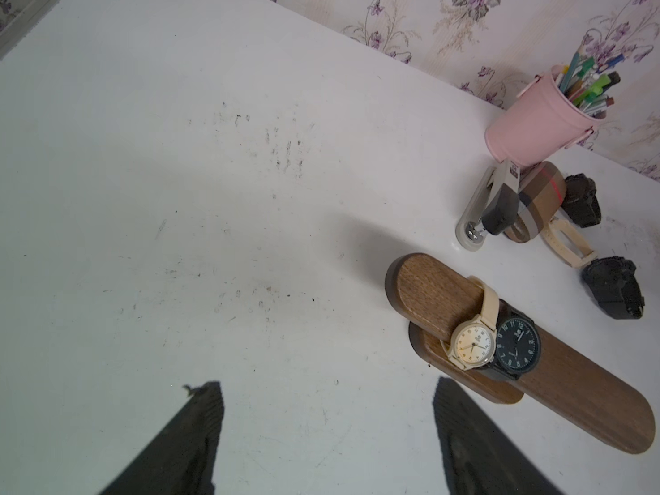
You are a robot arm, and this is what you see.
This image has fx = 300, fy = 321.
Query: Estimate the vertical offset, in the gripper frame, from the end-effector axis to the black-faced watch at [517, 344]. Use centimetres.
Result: down by 9.4
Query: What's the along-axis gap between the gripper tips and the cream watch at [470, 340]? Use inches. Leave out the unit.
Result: 4.0
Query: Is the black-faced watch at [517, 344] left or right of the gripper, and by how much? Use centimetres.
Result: right by 14.4
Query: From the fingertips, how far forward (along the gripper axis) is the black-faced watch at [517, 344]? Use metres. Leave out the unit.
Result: 0.106
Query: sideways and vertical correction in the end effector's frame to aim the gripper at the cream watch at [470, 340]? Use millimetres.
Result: right by 105; down by 85
